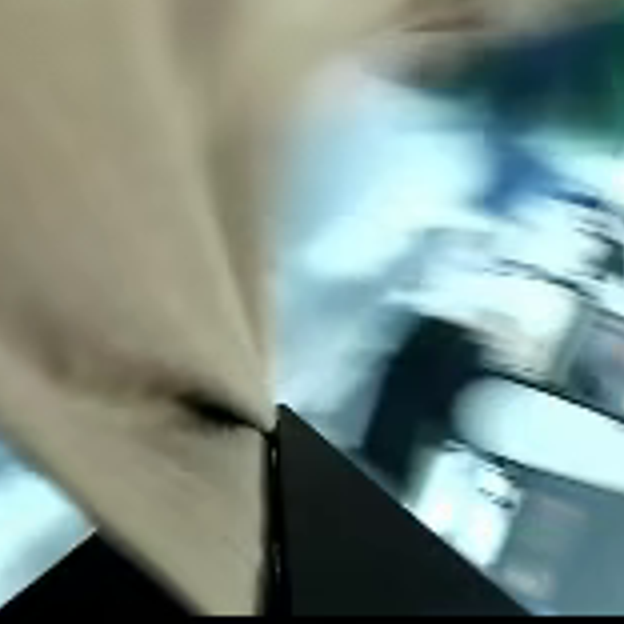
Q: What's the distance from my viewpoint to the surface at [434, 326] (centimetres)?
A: 69.4 centimetres.
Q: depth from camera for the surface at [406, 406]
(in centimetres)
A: 69.5 centimetres.
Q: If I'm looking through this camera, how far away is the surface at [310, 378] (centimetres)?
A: 62.6 centimetres.
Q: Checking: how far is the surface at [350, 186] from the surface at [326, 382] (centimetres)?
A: 14.3 centimetres.
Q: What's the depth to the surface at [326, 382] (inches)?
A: 25.7 inches.
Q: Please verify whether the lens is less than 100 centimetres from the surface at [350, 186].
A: Yes.
